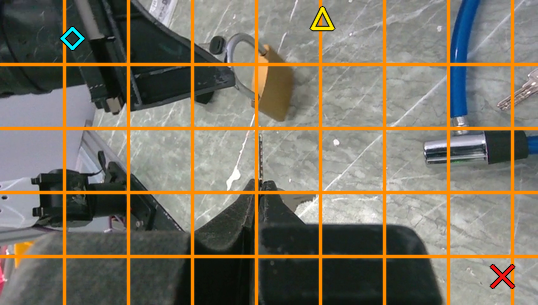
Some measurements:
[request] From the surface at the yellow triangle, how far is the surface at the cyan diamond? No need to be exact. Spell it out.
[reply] twenty-three centimetres
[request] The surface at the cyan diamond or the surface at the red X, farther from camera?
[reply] the surface at the red X
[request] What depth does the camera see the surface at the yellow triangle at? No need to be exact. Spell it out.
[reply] thirty centimetres
